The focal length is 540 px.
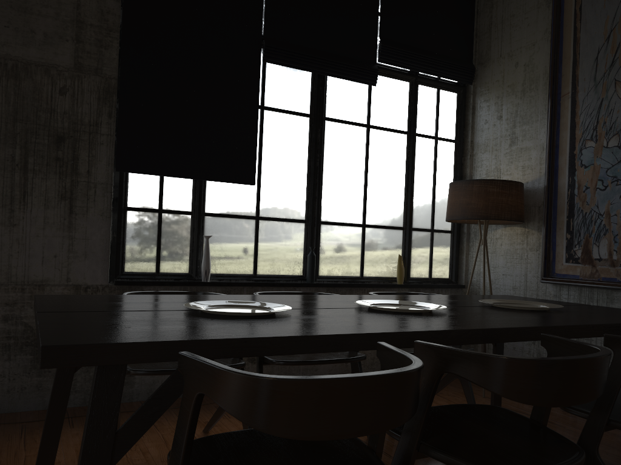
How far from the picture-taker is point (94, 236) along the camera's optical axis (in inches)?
168

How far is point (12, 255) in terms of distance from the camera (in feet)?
13.2

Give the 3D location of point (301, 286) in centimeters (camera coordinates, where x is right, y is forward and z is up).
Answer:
(-9, 508, -34)

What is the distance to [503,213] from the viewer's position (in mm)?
5015

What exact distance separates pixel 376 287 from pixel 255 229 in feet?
4.68

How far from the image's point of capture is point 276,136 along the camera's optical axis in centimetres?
510

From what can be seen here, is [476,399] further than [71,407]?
Yes

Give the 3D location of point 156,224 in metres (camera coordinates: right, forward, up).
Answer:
(-1.32, 4.59, 0.21)

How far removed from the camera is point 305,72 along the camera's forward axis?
17.2 feet

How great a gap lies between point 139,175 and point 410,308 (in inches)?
104

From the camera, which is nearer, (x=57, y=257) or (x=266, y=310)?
(x=266, y=310)

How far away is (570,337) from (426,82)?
3951 mm

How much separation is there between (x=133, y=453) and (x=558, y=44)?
5.09 metres

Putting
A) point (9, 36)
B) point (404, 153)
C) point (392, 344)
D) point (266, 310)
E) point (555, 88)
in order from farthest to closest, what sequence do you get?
point (404, 153), point (555, 88), point (9, 36), point (266, 310), point (392, 344)

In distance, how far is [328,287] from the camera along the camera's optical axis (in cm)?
528

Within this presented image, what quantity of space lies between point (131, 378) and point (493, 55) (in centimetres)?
495

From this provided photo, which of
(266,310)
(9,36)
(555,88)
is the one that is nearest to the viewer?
(266,310)

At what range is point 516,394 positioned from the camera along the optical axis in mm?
1799

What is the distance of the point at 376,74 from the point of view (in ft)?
17.9

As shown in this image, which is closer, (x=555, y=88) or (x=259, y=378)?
(x=259, y=378)

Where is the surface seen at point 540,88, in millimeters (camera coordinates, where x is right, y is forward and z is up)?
(2282, 5343, 1604)

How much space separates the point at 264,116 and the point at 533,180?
2.74 m

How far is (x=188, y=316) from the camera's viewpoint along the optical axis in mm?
2371
